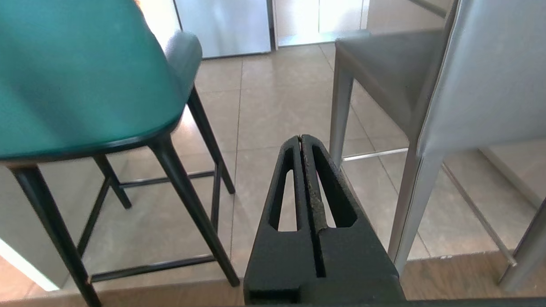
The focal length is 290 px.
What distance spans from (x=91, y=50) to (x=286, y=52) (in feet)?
6.429

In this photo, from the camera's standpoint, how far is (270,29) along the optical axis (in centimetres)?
208.0

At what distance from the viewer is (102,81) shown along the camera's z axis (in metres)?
0.402

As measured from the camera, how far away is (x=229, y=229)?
100.2cm

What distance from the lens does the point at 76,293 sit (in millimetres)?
866

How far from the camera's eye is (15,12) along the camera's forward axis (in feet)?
1.047

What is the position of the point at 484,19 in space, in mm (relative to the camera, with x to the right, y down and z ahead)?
(230, -146, 302)

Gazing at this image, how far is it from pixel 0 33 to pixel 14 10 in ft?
0.122

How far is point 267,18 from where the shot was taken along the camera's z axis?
6.665ft

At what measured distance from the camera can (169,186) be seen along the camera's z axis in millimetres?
1186

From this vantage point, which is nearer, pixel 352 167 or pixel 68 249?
pixel 68 249

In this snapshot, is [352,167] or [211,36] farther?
[211,36]

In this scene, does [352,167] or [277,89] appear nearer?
[352,167]

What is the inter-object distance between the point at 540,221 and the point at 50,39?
93.6 centimetres

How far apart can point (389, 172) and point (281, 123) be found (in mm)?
589

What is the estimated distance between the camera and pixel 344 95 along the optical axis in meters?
0.779

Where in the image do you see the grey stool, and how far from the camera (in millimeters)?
[495, 75], 346 millimeters

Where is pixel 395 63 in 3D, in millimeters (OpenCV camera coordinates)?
(248, -182, 571)
